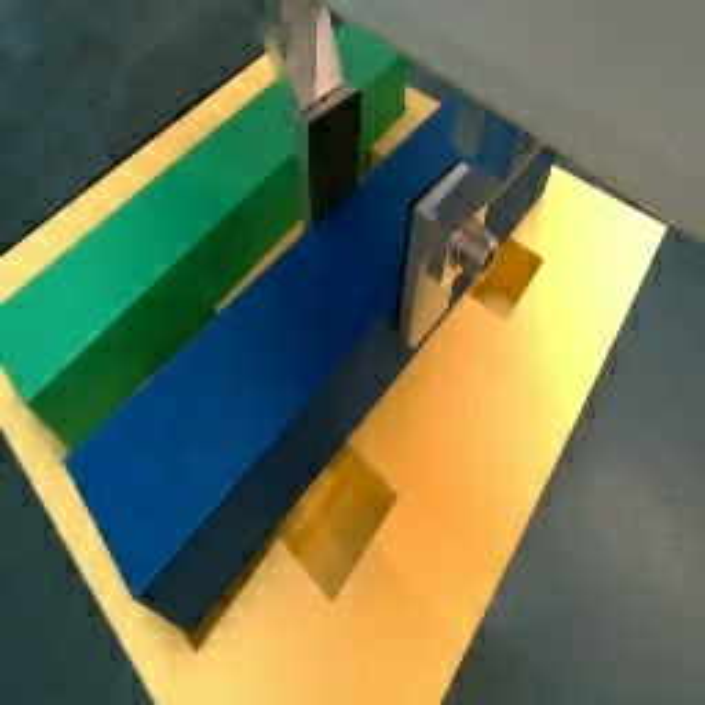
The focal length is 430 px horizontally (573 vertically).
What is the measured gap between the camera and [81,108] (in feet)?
0.952

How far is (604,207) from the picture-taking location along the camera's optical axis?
0.194 meters

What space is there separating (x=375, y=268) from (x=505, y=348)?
0.062 meters

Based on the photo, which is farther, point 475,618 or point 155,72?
point 155,72

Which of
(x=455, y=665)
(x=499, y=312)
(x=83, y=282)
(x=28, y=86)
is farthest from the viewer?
(x=28, y=86)

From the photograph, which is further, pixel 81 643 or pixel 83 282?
pixel 81 643

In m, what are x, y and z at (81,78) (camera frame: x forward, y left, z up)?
(0.290, 0.178, 0.141)

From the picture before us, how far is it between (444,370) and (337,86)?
0.270 feet

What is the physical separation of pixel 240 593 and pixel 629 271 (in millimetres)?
176

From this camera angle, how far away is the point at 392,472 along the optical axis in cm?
14.4

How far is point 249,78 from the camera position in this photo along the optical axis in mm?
255

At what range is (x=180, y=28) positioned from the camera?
0.323 meters

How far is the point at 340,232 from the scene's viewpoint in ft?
0.465

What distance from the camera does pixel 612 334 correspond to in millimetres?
164

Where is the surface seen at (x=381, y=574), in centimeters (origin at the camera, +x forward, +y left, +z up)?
(13.0, -1.1, -5.0)

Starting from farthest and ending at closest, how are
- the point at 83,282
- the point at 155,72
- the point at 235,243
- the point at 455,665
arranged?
the point at 155,72, the point at 235,243, the point at 83,282, the point at 455,665

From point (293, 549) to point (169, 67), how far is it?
0.293 meters

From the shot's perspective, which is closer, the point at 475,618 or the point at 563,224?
the point at 475,618

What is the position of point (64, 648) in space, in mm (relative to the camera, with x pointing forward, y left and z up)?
(175, 114, -90)

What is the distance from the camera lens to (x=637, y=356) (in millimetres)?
221

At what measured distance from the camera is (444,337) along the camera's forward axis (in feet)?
0.549

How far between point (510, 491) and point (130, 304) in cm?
13.6

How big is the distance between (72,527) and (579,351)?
185 mm
